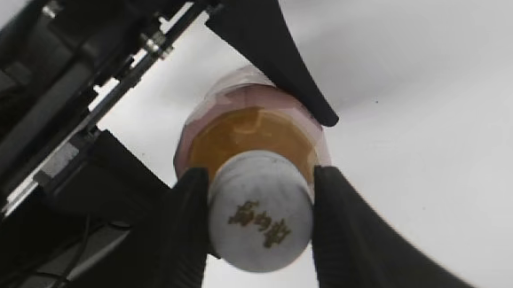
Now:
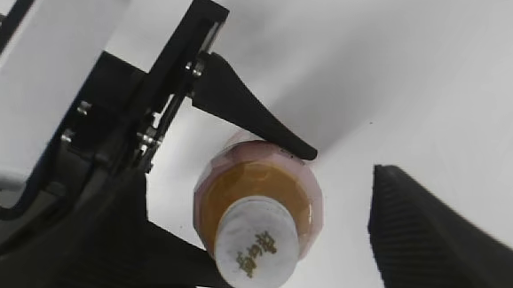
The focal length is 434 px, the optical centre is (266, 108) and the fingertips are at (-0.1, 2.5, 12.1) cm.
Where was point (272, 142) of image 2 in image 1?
[291, 93]
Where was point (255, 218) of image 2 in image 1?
[269, 179]
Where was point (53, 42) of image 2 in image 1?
out of view
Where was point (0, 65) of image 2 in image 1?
out of view
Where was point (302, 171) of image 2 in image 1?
[319, 137]
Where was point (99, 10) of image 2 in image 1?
out of view
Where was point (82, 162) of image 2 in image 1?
[61, 49]
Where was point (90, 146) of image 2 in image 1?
[79, 32]
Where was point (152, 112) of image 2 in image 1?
[159, 17]
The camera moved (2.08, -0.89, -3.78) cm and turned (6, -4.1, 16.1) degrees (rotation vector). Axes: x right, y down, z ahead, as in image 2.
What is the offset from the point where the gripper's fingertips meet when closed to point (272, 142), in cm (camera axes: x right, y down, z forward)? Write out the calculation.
Same point in image 1: (291, 93)
Lens distortion: small
With the camera's turn undone = (291, 93) rotated by (-6, 4.1, -16.1) degrees = (323, 127)
Disparity in x = 323 - 272 = 51 px
Pixels from centre = 323 - 266 = 57 px
Depth = (focal length * move right - pixels from centre * move ahead) / disparity = (434 * 2.08 - 57 * (-3.78)) / 51 = (902.72 - (-215.46)) / 51 = 1118.18 / 51 = 21.9 cm
Right of the camera = (x - centre x) * depth / focal length = (272 - 266) * 21.9 / 434 = 0.3 cm
Down from the camera = (y - centre y) * depth / focal length = (142 - 108) * 21.9 / 434 = 1.7 cm
From the fingertips = (right, down, depth) - fingertips = (0.3, 1.7, 21.9) - (-0.1, 2.5, 12.1) = (0.4, -0.8, 9.8) cm
Between the fingers? no
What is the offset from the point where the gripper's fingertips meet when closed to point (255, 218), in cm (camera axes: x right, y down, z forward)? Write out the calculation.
Same point in image 1: (269, 179)
Lens distortion: small
With the camera's turn undone = (269, 179) rotated by (-6, 4.1, -16.1) degrees = (327, 218)
Disparity in x = 327 - 255 = 72 px
Pixels from centre = 327 - 266 = 61 px
Depth = (focal length * move right - pixels from centre * move ahead) / disparity = (434 * 2.08 - 61 * (-3.78)) / 72 = (902.72 - (-230.58)) / 72 = 1133.3 / 72 = 15.7 cm
Right of the camera = (x - centre x) * depth / focal length = (255 - 266) * 15.7 / 434 = -0.4 cm
Down from the camera = (y - centre y) * depth / focal length = (218 - 108) * 15.7 / 434 = 4.0 cm
From the fingertips = (right, down, depth) - fingertips = (-0.4, 4.0, 15.7) - (-0.1, 2.5, 12.1) = (-0.3, 1.5, 3.6) cm
Between the fingers? no
